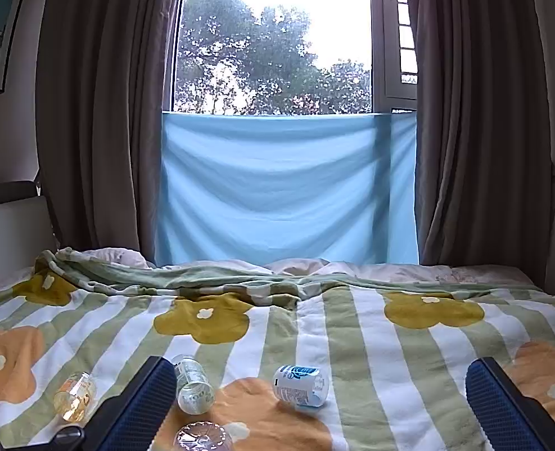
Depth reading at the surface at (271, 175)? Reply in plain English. The camera is 137.0 cm from the surface at (271, 175).
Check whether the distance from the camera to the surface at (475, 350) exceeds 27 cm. yes
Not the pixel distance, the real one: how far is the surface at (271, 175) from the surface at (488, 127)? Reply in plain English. 86.1 cm or so.
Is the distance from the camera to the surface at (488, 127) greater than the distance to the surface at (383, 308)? yes
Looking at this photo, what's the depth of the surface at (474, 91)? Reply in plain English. Depth: 106.4 cm.
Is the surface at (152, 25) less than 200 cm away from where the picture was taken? yes
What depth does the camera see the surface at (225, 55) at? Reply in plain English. Depth: 134.2 cm.
